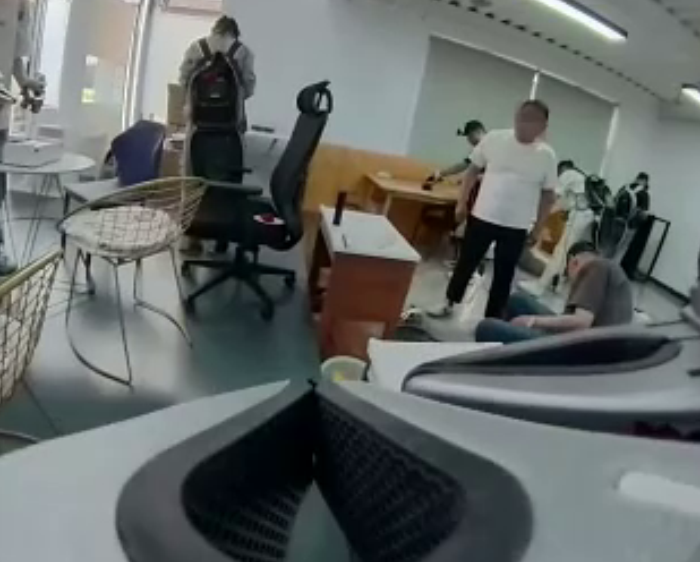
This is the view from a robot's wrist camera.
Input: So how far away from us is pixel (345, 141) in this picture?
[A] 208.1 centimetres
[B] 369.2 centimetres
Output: [B]
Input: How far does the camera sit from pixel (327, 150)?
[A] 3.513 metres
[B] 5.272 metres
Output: [A]
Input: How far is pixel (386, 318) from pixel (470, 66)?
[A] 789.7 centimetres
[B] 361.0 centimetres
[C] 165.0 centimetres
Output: [B]
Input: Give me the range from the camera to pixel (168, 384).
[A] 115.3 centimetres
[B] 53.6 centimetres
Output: [A]
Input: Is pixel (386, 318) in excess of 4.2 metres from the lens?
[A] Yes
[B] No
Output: [B]
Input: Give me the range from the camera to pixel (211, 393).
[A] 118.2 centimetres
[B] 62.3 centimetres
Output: [A]
